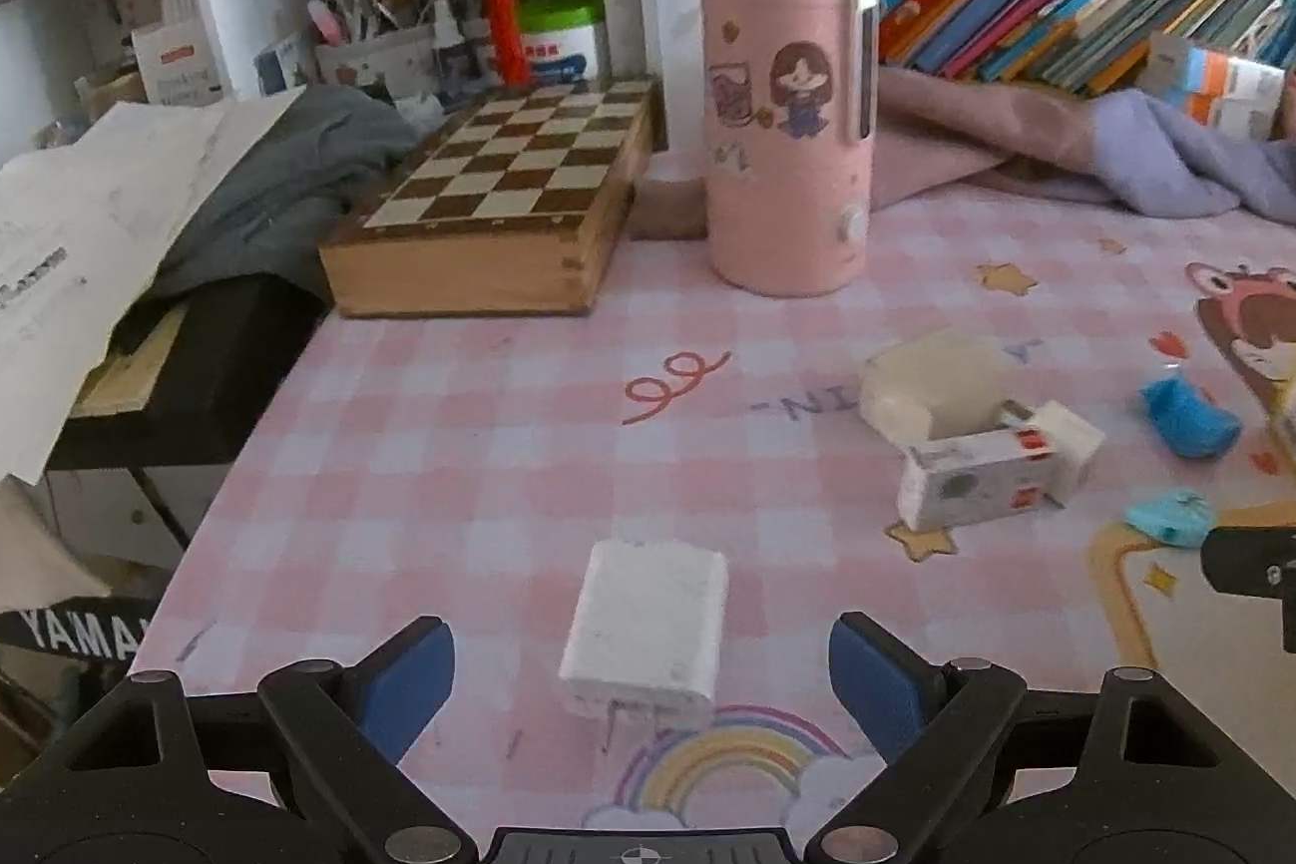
### Width across the white charger block at [648, 635], please. Give it in centimeters. Answer in JSON.
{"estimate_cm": 4.3}

### What's the distance to the white charger block at [648, 635] from the camera position, in centimeters? Answer in JSON.
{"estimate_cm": 20.6}

### Estimate the distance between the camera and the pink cylinder appliance at [787, 129]. Give it in centimeters. Answer in JSON.
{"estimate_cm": 30.8}

### Length of the straight line joining the white charger block at [648, 635] and the wooden chess box at [503, 199], in centimeters? Answer in JSON.
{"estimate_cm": 25.8}

